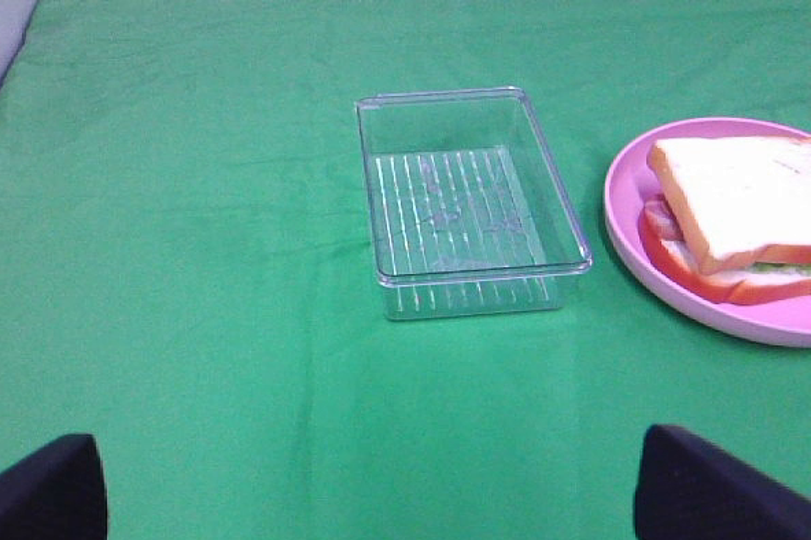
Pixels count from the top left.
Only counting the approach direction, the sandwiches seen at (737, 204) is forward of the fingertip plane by 34.3cm.
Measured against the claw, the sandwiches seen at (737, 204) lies right.
